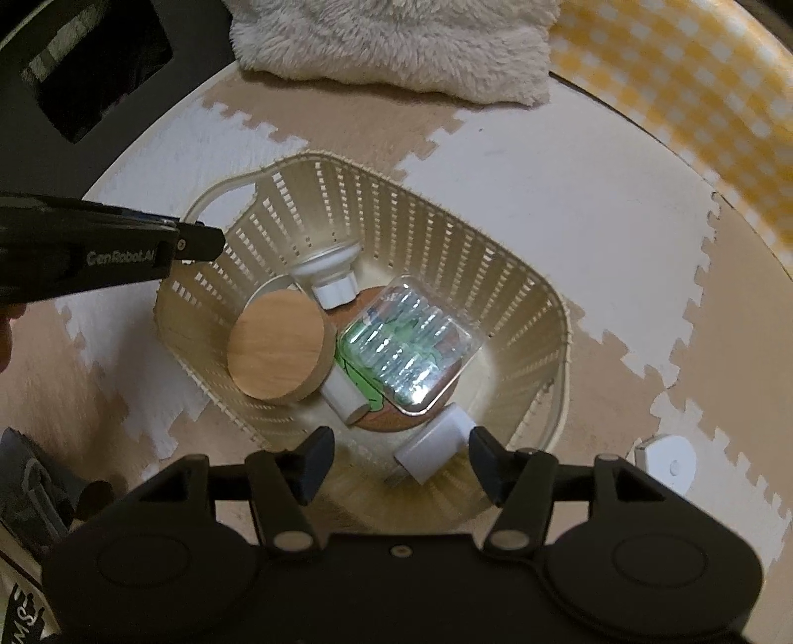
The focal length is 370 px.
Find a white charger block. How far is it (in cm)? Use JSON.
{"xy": [436, 446], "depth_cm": 19.8}
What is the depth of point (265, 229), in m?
0.213
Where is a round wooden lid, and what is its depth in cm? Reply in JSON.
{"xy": [278, 347], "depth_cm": 19.7}
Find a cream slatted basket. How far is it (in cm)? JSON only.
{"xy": [501, 278], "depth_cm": 18.4}
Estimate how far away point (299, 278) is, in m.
0.228
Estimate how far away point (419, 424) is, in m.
0.228
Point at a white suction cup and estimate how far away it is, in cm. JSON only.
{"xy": [330, 275], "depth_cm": 22.7}
